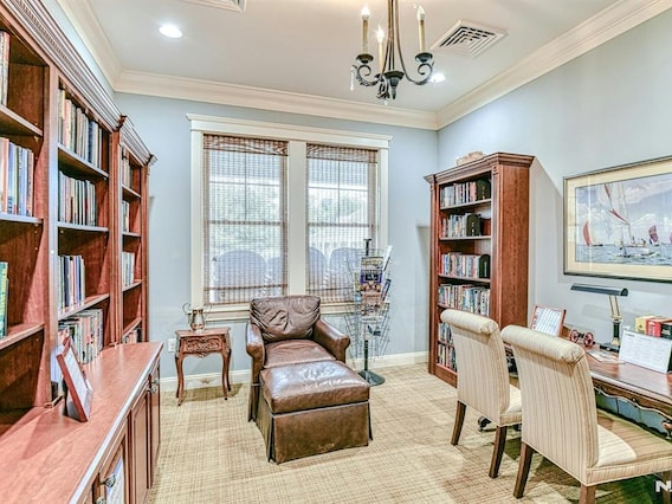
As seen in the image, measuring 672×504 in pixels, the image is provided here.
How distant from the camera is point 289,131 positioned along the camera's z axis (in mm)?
4218

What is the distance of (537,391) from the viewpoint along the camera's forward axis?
2.03 m

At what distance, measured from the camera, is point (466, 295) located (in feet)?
12.7

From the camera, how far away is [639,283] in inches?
99.6

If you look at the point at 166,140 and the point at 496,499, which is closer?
the point at 496,499

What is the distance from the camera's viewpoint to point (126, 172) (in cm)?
298

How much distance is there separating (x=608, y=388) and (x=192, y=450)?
2.60 metres

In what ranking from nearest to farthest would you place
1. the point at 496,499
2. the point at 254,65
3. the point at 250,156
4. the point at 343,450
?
the point at 496,499 < the point at 343,450 < the point at 254,65 < the point at 250,156

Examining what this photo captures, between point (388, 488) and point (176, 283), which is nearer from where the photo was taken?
point (388, 488)

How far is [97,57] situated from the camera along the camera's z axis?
10.3 feet

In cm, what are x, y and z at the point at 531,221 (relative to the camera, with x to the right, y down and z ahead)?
(171, -26, 342)

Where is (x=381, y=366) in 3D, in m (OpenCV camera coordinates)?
(0.53, 1.32, 4.61)

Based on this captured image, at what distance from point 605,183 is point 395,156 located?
2.35m

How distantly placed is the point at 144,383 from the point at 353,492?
1292 mm

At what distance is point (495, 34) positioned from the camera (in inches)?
116

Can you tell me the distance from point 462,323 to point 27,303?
2215 mm

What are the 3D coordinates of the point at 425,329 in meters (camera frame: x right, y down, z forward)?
(1.09, 0.94, 4.82)

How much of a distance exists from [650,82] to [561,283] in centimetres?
150

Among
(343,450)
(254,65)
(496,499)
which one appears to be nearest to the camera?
(496,499)

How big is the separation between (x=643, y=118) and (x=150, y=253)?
4.07 meters

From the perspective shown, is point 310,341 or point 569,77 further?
point 310,341

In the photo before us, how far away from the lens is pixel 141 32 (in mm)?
3025

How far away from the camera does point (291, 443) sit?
259 cm
